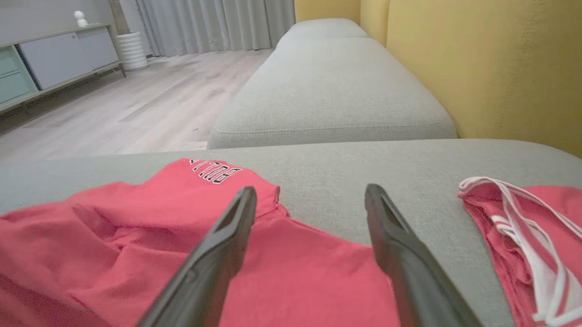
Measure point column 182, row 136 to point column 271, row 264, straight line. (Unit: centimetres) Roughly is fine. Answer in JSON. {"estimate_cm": 136}
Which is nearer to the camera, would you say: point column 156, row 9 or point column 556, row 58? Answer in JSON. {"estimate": "point column 556, row 58"}
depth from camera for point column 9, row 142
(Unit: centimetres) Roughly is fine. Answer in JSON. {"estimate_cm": 162}
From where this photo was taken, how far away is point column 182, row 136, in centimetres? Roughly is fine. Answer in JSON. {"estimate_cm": 143}
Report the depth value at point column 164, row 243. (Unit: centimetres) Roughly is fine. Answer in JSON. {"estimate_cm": 21}
